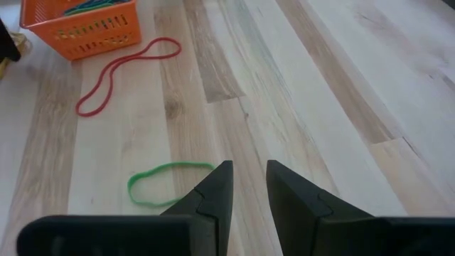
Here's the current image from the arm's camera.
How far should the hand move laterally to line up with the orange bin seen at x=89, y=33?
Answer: Left 17 cm
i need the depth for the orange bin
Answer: 25 cm
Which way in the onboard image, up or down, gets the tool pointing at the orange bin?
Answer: Up
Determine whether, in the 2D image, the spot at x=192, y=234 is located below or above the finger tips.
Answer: Below
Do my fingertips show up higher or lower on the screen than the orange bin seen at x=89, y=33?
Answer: Lower
